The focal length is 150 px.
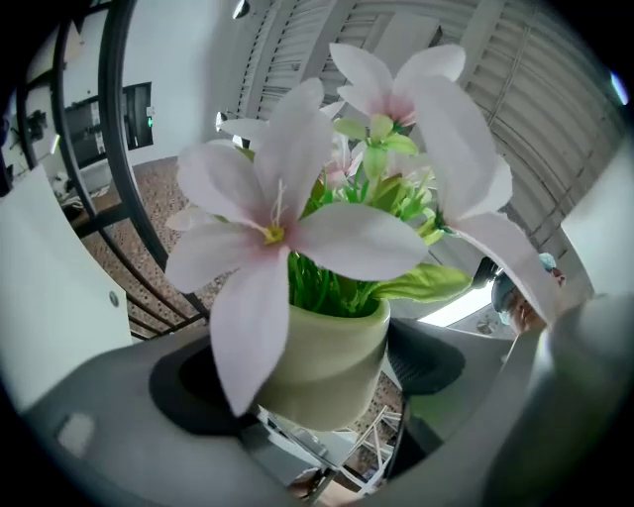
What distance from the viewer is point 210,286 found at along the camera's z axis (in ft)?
5.76
